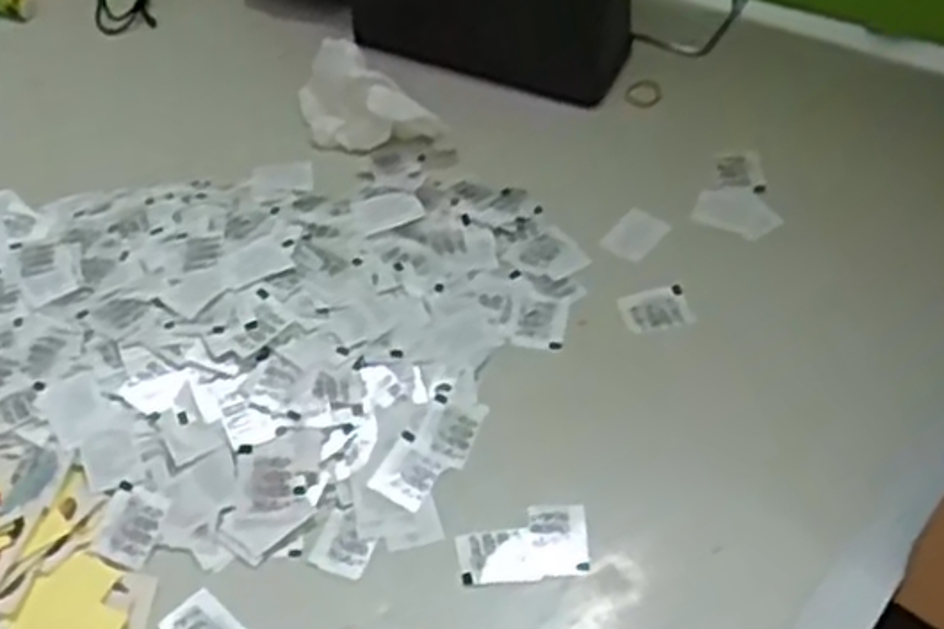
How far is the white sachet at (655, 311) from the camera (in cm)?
53.6
